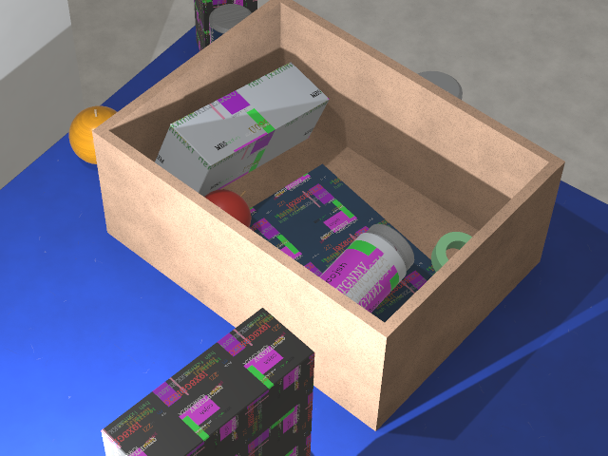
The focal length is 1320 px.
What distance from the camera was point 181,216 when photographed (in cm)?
138.0

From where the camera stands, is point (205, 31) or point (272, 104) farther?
point (205, 31)

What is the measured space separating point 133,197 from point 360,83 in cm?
29.9

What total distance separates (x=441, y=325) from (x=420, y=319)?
69 mm

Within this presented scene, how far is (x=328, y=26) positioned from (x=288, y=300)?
1.175 ft

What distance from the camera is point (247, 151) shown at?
147.3 cm

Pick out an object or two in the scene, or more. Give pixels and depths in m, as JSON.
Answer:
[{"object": "box", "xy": [242, 130], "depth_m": 1.469}]

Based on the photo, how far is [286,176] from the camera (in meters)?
1.592

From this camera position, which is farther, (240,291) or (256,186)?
(256,186)

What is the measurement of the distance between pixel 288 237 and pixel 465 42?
50.72 inches

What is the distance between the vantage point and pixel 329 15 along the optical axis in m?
2.723

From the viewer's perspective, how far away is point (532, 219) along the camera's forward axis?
1408mm

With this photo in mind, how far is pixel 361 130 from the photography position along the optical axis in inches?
62.33

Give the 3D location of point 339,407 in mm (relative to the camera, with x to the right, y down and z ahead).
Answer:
(37, 188, 1391)

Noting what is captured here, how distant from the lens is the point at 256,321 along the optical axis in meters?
1.058

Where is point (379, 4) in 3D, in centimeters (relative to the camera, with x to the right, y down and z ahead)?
(15.7, -46.4, 274.8)

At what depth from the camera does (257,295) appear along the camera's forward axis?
1371mm

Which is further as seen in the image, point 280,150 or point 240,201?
point 280,150
